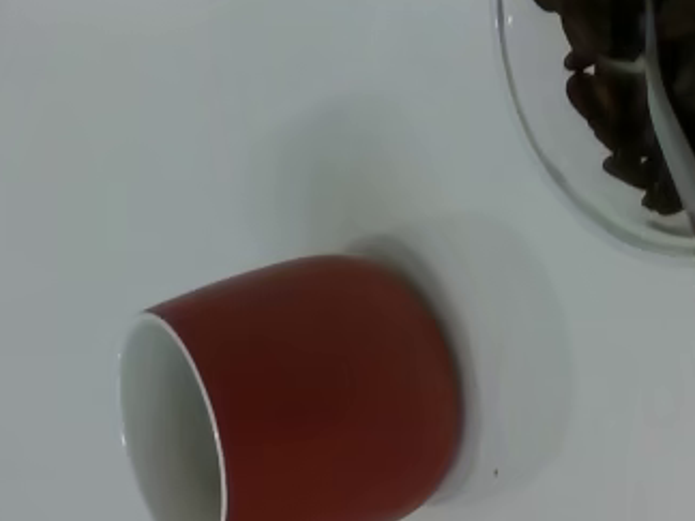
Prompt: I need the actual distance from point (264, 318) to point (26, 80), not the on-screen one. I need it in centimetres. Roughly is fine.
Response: Close to 36 centimetres.

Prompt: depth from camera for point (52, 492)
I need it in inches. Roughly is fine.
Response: About 31 inches from the camera.

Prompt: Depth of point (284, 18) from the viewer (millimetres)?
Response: Around 463 millimetres.

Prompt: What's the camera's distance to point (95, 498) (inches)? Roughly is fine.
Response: 29 inches, roughly.

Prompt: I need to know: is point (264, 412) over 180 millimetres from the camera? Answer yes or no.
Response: yes

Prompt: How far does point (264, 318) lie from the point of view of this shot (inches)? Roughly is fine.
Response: That's 15 inches.

